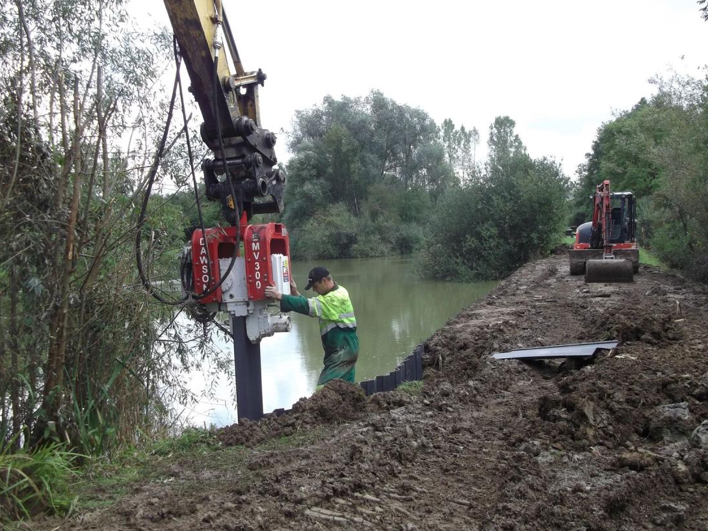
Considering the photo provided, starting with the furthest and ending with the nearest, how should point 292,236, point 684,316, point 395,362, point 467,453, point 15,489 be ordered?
1. point 292,236
2. point 395,362
3. point 684,316
4. point 467,453
5. point 15,489

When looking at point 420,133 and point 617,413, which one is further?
point 420,133

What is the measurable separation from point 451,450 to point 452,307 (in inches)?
622

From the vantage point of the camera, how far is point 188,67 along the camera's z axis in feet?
15.5

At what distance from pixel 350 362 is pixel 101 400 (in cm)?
242

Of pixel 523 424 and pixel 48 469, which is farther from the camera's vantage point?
pixel 523 424

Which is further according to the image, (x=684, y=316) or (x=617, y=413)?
(x=684, y=316)

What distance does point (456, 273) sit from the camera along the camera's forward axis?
2936cm

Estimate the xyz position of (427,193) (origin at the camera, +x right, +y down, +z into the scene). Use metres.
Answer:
(5.05, -4.96, 45.71)

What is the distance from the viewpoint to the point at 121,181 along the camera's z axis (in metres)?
5.04

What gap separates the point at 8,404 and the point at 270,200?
7.89ft

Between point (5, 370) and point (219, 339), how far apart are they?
3.54 metres

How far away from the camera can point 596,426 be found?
4.47 m

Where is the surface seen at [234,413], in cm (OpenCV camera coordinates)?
(-149, 184, 821)

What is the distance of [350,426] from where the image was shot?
4.82 m

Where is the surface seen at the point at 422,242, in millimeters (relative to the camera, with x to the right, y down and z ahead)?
(3283, -1082, 31633)

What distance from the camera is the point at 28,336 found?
163 inches

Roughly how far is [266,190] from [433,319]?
12735mm

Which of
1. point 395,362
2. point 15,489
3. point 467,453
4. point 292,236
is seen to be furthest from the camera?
point 292,236

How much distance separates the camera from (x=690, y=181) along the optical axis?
15675 millimetres

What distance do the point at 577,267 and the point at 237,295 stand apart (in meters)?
15.5

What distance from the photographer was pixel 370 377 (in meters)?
10.3

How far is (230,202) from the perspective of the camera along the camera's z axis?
16.6 feet
